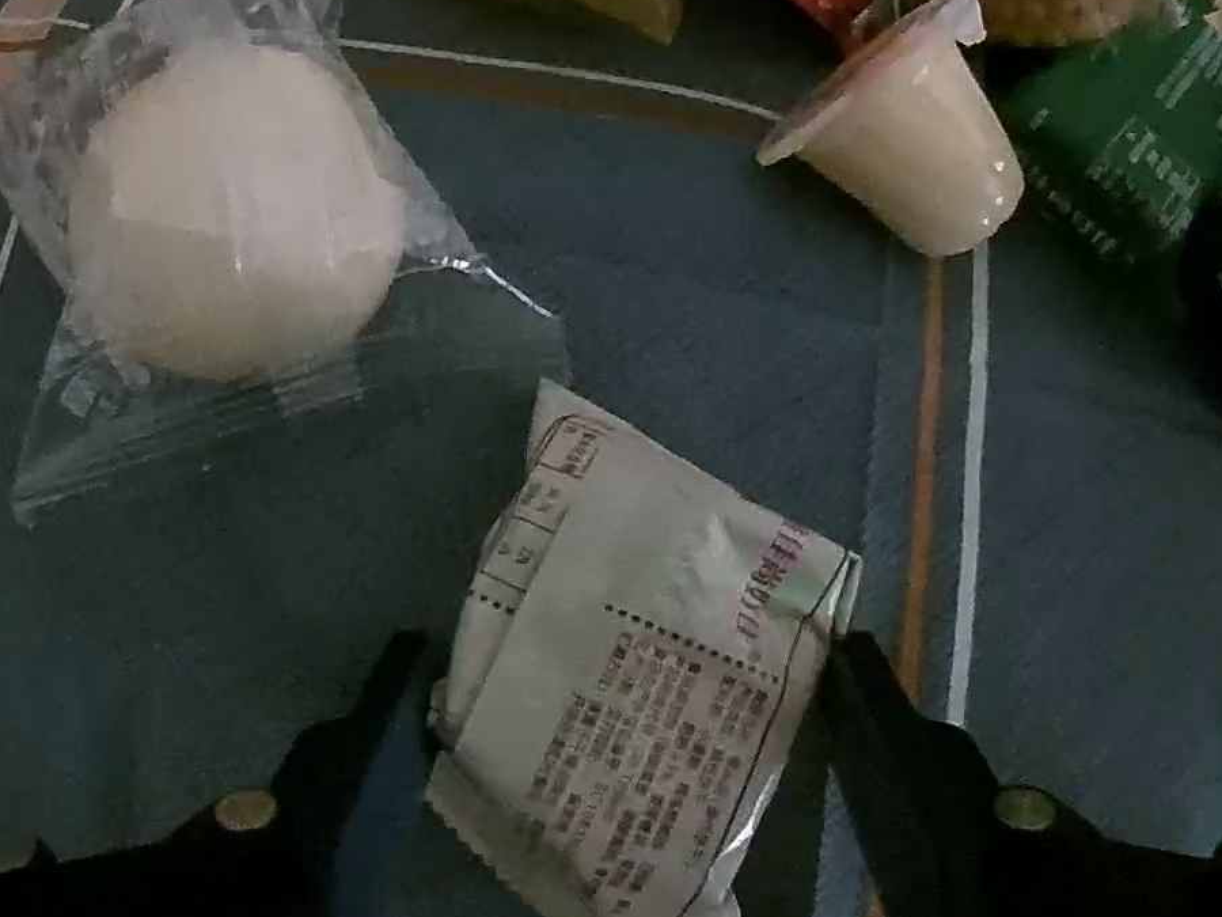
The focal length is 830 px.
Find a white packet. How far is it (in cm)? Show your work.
Position in the image: (646, 628)
Edge pixels: (458, 630), (787, 750)
Size in the image = √((787 − 458)² + (750 − 630)²) = 350 px
Real size ≈ 4.9 cm
Distance from the camera = focal length × real size ÷ size in the image = 830 × 4.9 ÷ 350 = 11.6 cm
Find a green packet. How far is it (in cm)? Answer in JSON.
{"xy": [1130, 125], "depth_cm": 13.2}
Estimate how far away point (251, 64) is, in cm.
11.3
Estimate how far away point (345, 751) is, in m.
0.086
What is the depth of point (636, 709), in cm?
10.9
